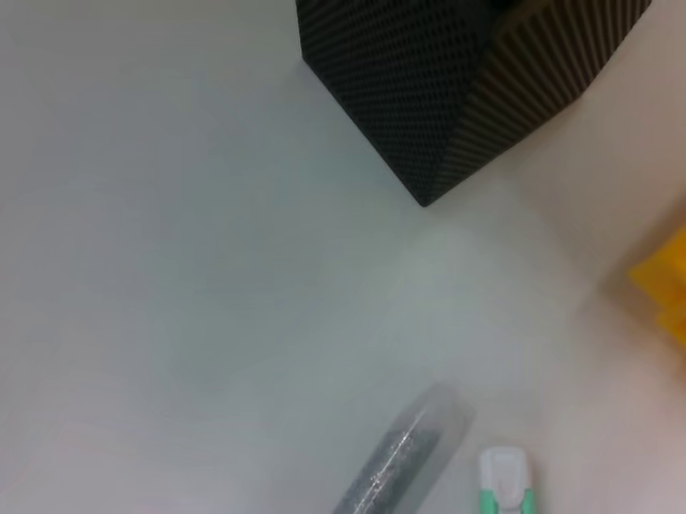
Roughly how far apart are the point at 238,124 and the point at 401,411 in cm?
11.3

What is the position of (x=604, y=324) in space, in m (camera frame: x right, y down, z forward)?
(0.082, 0.022, 0.213)

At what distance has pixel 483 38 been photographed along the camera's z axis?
12.0 centimetres

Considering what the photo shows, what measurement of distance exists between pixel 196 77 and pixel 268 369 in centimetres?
10.8

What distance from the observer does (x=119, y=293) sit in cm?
21.5

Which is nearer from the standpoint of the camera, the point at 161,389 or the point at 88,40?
the point at 161,389

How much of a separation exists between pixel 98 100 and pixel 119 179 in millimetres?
31

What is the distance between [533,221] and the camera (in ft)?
0.724

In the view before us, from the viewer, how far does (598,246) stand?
0.219m

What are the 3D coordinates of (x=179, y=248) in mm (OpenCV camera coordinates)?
(-57, -3, 218)

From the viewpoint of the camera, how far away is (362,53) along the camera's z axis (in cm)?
17.9

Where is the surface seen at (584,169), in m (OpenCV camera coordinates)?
(0.081, -0.031, 0.225)

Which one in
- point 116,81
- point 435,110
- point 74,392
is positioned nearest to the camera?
point 435,110

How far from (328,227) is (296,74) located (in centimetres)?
5.8

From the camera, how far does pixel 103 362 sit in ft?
0.687

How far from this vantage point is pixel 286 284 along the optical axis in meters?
0.215

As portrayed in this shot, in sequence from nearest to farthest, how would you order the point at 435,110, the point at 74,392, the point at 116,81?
the point at 435,110, the point at 74,392, the point at 116,81

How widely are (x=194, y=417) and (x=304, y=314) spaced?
0.155 feet

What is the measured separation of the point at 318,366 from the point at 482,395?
5.3 cm

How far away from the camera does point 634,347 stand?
0.211 metres

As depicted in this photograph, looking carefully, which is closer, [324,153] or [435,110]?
[435,110]

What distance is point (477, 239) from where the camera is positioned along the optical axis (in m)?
0.219
